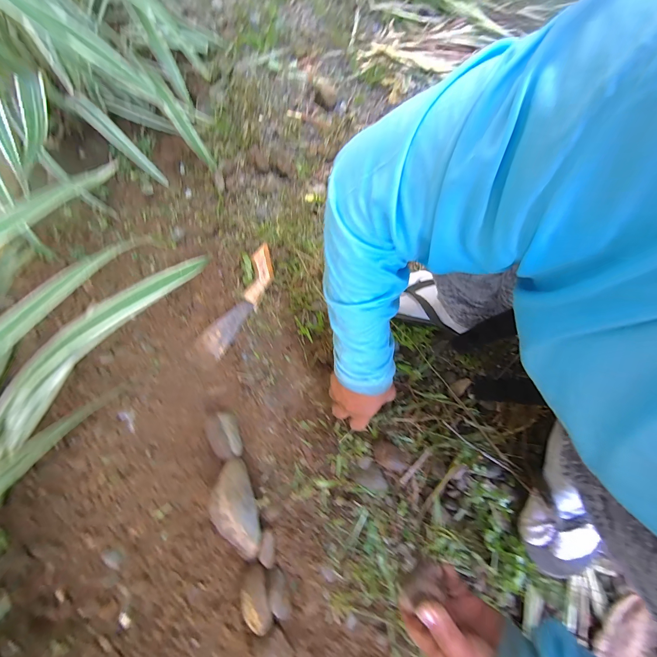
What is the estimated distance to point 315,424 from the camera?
49.8 centimetres

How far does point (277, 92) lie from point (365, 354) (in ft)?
2.633

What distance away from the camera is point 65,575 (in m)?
0.437

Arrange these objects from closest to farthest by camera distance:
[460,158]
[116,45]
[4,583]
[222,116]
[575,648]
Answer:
[460,158]
[575,648]
[4,583]
[116,45]
[222,116]

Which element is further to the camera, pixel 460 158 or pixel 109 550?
pixel 109 550

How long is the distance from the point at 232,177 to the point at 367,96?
0.419m

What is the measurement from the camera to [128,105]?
69.5 centimetres

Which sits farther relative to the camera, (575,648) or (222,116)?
(222,116)

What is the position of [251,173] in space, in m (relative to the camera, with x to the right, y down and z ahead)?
(-0.186, -0.376, 0.691)

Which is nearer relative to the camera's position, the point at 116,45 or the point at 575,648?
the point at 575,648

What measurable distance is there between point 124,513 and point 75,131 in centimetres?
95.5

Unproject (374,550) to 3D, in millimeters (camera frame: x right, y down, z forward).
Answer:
(71, 340, 435)

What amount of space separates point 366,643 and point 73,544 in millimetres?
469

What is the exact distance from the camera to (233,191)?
67.9 centimetres

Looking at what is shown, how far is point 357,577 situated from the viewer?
423 millimetres

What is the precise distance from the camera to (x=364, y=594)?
0.415 meters

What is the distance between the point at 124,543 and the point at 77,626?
10.9cm

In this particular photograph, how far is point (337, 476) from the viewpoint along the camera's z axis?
1.507 ft

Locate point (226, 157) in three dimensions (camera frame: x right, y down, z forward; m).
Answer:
(-0.249, -0.418, 0.696)

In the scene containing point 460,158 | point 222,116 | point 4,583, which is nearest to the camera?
point 460,158

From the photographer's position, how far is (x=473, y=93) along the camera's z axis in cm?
14.6

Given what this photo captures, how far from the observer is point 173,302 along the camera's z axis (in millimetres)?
573

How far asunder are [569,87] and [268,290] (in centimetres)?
52.4
